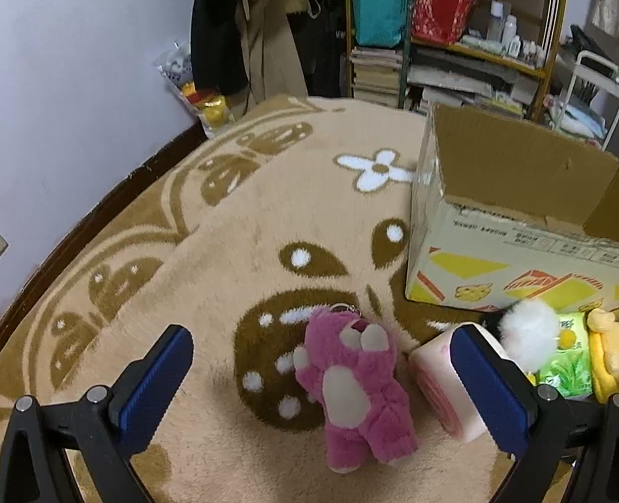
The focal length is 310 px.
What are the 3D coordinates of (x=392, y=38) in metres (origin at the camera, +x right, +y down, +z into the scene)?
(0.255, -0.669, 0.770)

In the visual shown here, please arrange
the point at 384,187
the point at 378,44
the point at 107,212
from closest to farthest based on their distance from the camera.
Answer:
1. the point at 384,187
2. the point at 378,44
3. the point at 107,212

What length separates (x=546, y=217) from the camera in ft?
0.932

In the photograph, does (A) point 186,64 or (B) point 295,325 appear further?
(A) point 186,64

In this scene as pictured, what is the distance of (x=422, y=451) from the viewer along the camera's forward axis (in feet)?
0.580

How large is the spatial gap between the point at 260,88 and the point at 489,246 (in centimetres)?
107.0

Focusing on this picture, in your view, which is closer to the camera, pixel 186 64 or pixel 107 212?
pixel 186 64

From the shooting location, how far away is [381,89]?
931mm

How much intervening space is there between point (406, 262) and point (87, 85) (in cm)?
107.0

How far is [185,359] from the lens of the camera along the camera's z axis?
0.102m

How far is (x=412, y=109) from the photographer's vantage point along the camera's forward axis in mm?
991

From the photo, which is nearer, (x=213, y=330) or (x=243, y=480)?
(x=243, y=480)

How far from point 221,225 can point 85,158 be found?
90.1 cm

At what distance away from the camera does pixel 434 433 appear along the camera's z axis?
18.3 centimetres

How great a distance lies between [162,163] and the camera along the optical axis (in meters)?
1.095

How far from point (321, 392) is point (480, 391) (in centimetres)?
12.9

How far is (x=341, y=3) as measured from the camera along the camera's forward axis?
2.738ft

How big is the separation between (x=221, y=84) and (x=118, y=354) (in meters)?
0.964

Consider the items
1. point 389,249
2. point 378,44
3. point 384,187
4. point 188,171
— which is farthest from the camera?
point 378,44

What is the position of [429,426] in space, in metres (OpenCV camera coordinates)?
(0.087, 0.130, 0.188)

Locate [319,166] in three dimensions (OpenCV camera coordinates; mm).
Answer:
(12, -103, 360)

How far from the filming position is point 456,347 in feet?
0.337

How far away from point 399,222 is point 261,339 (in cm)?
17.2
